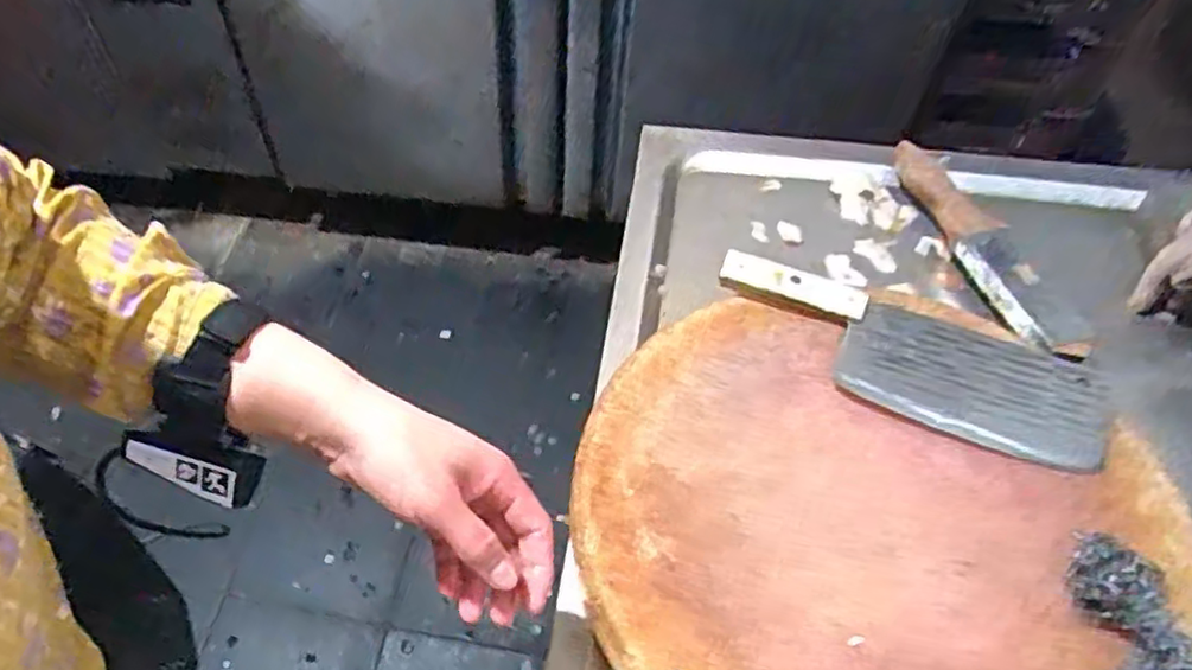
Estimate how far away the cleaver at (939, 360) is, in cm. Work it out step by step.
Endpoints: (719, 278), (1109, 408)
Physical size ≈ 32.1 cm
Apparent size = √((1109 − 719)² + (408 − 278)²) = 411 px
Focal length ≈ 780 px
Depth = focal length × physical size / apparent size = 780 × 32.1 / 411 = 60.9 cm
